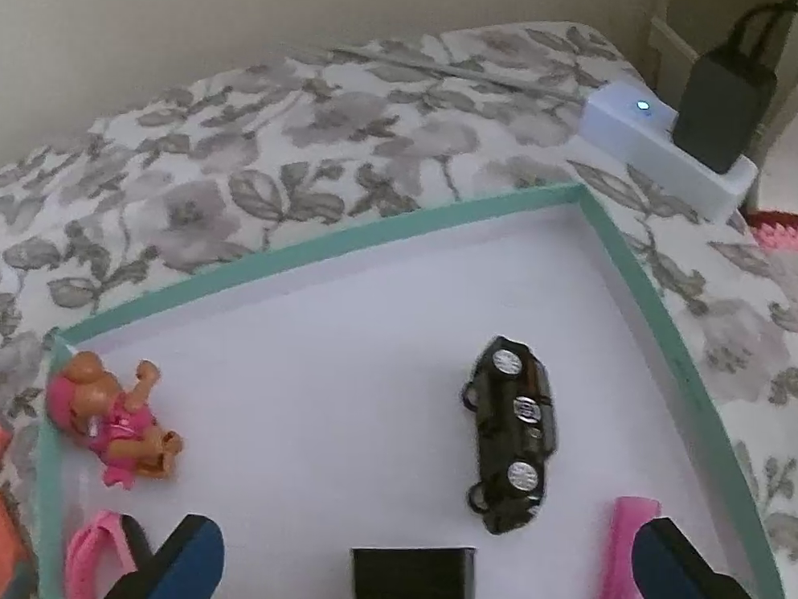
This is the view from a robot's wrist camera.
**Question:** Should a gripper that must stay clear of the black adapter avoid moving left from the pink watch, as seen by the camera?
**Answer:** no

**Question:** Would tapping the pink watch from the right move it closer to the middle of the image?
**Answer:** no

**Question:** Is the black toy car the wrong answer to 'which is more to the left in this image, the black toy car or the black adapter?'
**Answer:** no

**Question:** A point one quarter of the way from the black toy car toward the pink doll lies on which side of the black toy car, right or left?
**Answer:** left

